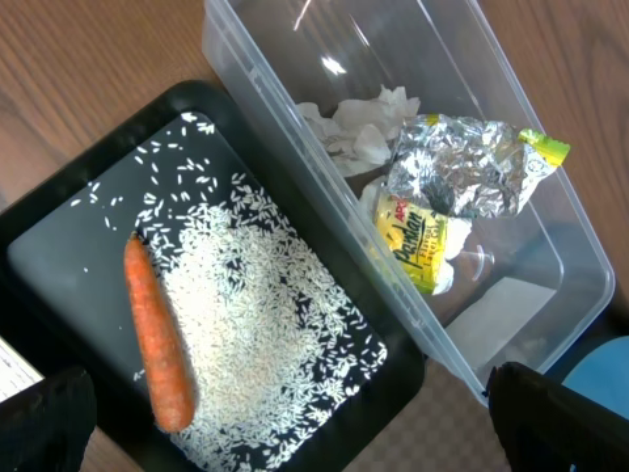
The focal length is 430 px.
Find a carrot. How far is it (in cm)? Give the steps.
Pixel: (159, 340)
Opposite edges: (137, 235), (179, 431)
Apparent span = √((179 − 137)² + (431 − 235)²) = 200 px
Physical span ≈ 13.1 cm
Depth = focal length × physical span / apparent span = 430 × 13.1 / 200 = 28.2 cm
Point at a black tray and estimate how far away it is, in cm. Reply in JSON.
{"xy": [47, 328], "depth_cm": 27.4}
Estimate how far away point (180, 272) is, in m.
0.29
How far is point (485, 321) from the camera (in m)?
0.34
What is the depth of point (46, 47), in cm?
26.6
